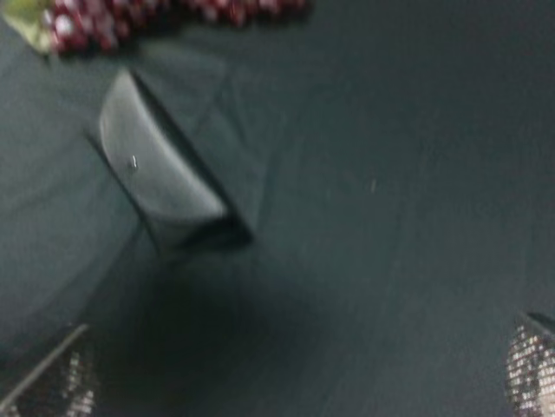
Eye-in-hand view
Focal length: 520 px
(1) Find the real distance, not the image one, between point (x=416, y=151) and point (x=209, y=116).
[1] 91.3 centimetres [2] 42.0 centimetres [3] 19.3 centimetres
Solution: 3
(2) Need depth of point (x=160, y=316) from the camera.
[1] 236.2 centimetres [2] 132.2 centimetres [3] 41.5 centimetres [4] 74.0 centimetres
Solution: 3
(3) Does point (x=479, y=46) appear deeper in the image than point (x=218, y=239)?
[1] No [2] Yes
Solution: 2
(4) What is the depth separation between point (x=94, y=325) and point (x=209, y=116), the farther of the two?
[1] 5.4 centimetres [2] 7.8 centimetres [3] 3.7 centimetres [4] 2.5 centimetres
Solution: 2
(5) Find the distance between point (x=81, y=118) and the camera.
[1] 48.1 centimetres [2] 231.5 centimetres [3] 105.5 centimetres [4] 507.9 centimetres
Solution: 1
